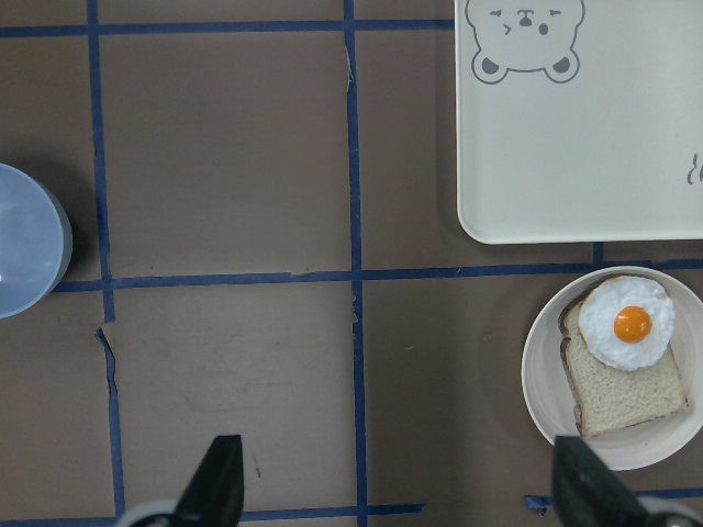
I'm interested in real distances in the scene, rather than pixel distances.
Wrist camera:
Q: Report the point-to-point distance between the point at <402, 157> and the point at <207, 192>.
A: The direct distance between the point at <402, 157> and the point at <207, 192> works out to 19.2 centimetres.
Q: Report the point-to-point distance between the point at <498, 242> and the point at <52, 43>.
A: The direct distance between the point at <498, 242> and the point at <52, 43> works out to 46.4 centimetres.
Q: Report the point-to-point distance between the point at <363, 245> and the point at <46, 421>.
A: The direct distance between the point at <363, 245> and the point at <46, 421> works out to 35.5 centimetres.
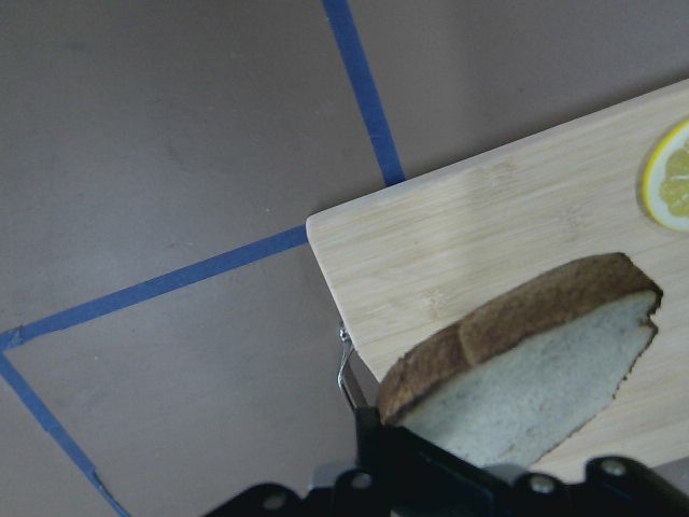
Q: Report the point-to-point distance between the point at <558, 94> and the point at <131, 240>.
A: The direct distance between the point at <558, 94> and the point at <131, 240> works out to 21.7 centimetres.
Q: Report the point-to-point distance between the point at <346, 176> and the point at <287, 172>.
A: The direct distance between the point at <346, 176> and the point at <287, 172> works out to 2.8 centimetres.
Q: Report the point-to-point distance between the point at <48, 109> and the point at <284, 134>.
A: The direct distance between the point at <48, 109> and the point at <284, 134> works out to 10.4 centimetres.
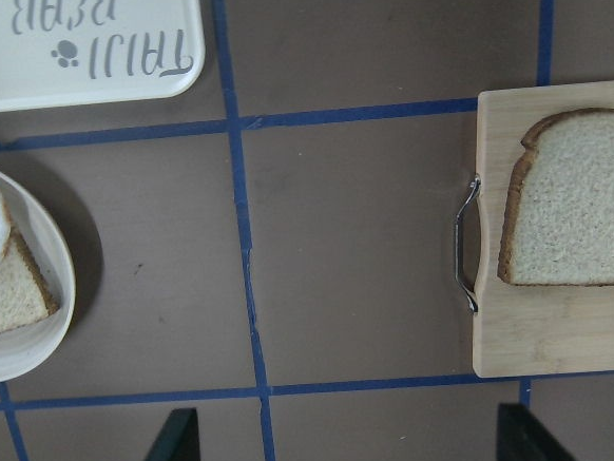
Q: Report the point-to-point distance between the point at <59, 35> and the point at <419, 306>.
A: The direct distance between the point at <59, 35> and the point at <419, 306> works out to 36.0 centimetres.
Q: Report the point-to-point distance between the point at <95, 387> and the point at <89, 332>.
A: The direct distance between the point at <95, 387> and the point at <89, 332> works out to 5.7 centimetres.
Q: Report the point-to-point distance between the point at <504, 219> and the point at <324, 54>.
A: The direct distance between the point at <504, 219> and the point at <324, 54> works out to 19.1 centimetres.
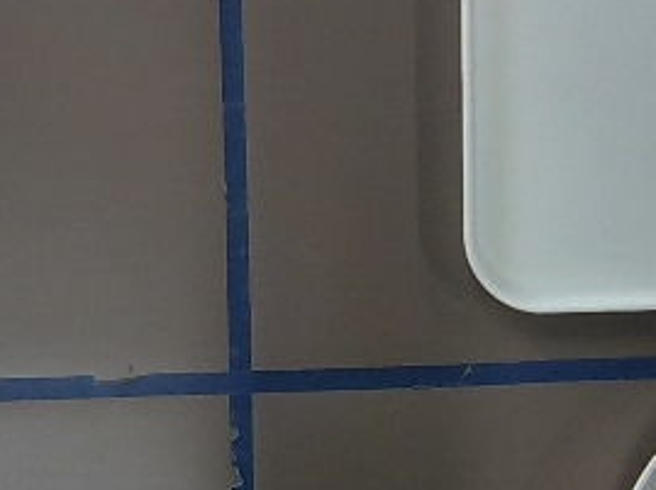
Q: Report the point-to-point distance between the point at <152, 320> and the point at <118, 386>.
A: The direct distance between the point at <152, 320> and the point at <118, 386> works out to 3.3 centimetres.
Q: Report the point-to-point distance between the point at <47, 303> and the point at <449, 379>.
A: The direct distance between the point at <47, 303> and the point at <449, 379> works out to 18.1 centimetres.
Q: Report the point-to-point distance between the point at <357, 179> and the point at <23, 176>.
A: The direct distance between the point at <357, 179> and the point at <23, 176> works out to 14.6 centimetres.
